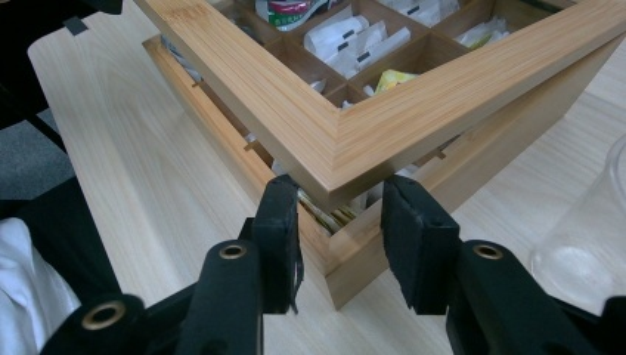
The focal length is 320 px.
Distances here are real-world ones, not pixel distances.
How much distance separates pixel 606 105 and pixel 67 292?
1.495 ft

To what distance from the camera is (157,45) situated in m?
0.24

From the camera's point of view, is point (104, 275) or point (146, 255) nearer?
point (146, 255)

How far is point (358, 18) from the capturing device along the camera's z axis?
24.4 centimetres

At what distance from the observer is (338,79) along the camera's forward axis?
0.631ft

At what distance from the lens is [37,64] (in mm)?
385

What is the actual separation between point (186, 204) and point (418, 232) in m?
0.21

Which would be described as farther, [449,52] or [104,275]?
[104,275]

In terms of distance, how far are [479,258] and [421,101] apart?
0.06m

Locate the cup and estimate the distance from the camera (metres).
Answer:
(591,237), 0.135 metres

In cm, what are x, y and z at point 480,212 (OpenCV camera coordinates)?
(11.3, 2.4, 21.4)

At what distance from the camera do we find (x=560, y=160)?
0.23 m

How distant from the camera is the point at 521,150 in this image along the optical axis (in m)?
0.23

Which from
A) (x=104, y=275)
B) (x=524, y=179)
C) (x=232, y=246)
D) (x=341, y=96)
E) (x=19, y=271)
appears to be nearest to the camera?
(x=232, y=246)

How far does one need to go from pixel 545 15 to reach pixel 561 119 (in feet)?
0.27

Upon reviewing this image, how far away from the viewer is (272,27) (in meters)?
0.23

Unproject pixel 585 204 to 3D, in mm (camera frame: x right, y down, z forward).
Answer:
(117, 12, 136)

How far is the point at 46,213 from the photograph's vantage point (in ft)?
1.08
